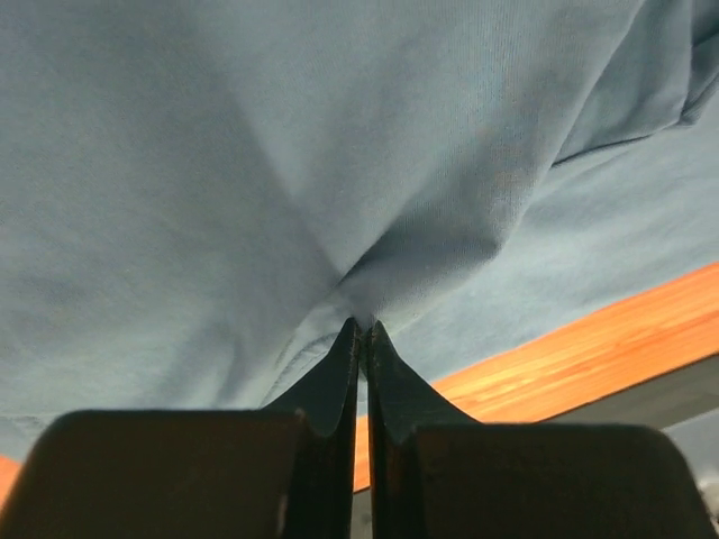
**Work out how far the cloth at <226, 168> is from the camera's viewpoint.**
11.3 centimeters

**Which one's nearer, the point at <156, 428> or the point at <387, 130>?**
the point at <156, 428>

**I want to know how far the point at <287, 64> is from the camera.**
9.9 centimeters

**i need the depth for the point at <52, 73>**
8.8 centimeters

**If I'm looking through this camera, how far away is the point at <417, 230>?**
14.3 centimeters

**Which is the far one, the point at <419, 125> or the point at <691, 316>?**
the point at <691, 316>

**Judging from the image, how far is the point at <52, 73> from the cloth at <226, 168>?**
4.0 centimeters

